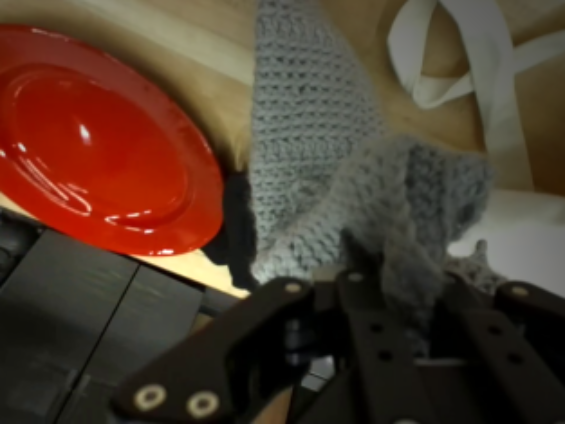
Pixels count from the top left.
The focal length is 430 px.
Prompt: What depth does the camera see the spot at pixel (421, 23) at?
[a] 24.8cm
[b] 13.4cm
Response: a

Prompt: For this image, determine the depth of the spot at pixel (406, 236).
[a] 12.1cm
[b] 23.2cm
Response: a

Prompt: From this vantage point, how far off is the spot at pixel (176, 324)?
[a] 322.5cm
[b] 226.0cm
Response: b

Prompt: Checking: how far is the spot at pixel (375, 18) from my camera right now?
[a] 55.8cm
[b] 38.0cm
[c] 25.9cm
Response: c

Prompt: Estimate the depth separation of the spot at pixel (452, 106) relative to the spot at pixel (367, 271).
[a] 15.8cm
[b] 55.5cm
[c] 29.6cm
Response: a

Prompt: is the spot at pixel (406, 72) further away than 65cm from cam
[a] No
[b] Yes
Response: a

